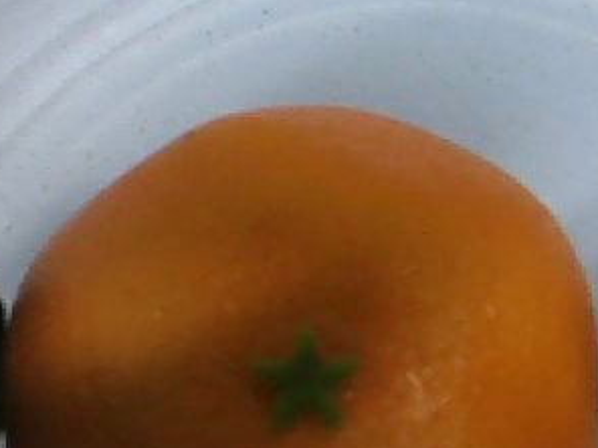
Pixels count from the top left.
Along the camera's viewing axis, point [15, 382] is 4.5 in out.
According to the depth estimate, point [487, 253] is 4.4 in from the camera.
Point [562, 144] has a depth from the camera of 6.8 in.
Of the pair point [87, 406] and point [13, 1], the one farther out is point [13, 1].
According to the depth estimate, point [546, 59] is 6.9 in from the camera.
